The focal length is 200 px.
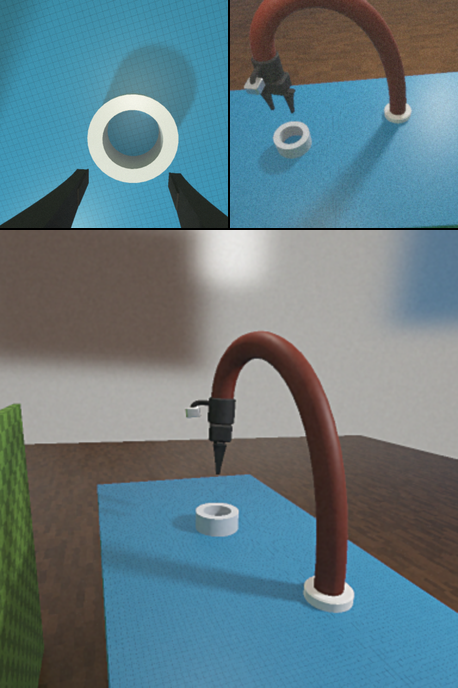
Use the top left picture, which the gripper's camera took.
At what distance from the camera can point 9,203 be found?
33.5cm

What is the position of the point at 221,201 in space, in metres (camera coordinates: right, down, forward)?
(0.164, 0.134, 0.298)

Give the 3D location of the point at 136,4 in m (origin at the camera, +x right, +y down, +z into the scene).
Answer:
(0.030, -0.149, 0.273)

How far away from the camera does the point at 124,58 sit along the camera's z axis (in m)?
0.28

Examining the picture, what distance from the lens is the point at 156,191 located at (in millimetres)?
307

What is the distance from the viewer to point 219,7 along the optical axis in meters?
0.26

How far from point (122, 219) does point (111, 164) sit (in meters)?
0.12

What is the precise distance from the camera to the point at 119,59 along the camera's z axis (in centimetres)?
28.5

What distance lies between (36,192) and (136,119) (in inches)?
7.66

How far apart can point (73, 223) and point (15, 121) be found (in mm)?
185

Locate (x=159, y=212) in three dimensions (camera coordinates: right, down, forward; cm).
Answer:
(7.1, 15.4, 31.1)

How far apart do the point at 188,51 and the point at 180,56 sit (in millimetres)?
12

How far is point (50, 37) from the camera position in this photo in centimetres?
29.1

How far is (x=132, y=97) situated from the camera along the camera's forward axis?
243mm

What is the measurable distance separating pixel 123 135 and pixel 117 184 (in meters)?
0.08

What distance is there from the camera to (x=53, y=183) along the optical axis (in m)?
0.32

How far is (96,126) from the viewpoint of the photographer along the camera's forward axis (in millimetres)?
253

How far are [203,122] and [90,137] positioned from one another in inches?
6.45
